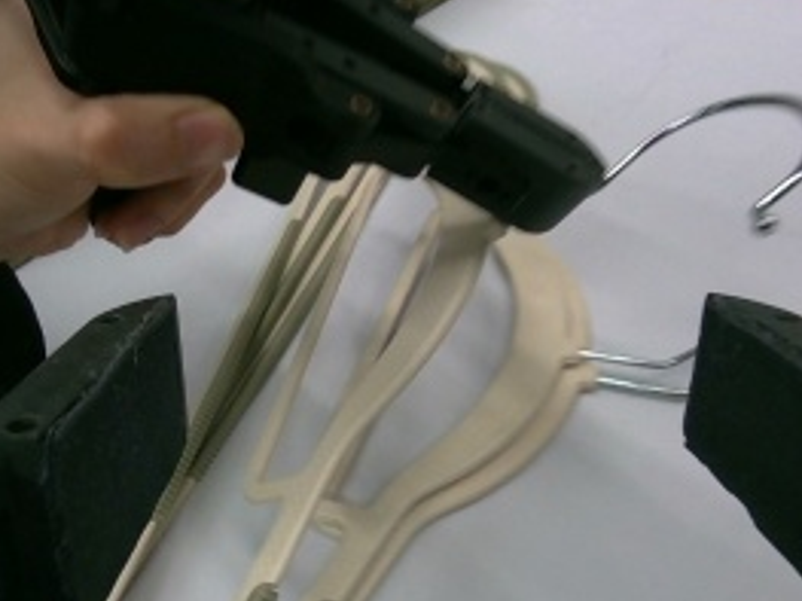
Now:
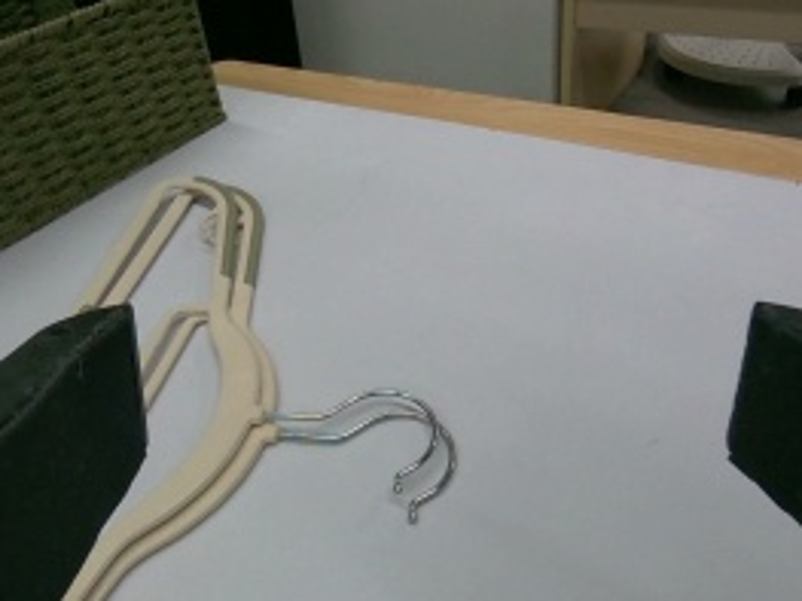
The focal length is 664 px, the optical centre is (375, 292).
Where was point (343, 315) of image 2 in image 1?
[664, 230]
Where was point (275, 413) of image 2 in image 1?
[591, 351]
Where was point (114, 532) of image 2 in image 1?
[404, 480]
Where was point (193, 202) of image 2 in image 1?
hidden
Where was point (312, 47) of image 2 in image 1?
out of view
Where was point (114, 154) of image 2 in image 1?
hidden
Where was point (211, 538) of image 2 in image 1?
[525, 505]
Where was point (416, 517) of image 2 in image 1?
out of view
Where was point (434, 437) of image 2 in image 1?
out of view
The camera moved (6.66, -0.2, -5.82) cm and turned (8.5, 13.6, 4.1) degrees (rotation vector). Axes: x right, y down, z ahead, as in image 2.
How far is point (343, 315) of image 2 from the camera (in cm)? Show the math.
Same point in image 1: (664, 230)
Lens distortion: small
With the camera's turn undone = (664, 230) rotated by (-8.5, -13.6, -4.1) degrees = (489, 316)
Parallax in x = 489 - 343 = 146 px
Pixels from centre = 489 - 375 = 114 px
Depth = (focal length * move right - pixels from centre * move ahead) / parallax = (664 * 6.66 - 114 * (-5.82)) / 146 = (4422.24 - (-663.48)) / 146 = 5085.72 / 146 = 34.8 cm
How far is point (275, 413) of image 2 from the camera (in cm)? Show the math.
Same point in image 1: (591, 351)
Lens distortion: small
With the camera's turn undone = (591, 351) rotated by (-8.5, -13.6, -4.1) degrees = (436, 438)
Parallax in x = 436 - 275 = 161 px
Pixels from centre = 436 - 375 = 61 px
Depth = (focal length * move right - pixels from centre * move ahead) / parallax = (664 * 6.66 - 61 * (-5.82)) / 161 = (4422.24 - (-355.02)) / 161 = 4777.26 / 161 = 29.7 cm
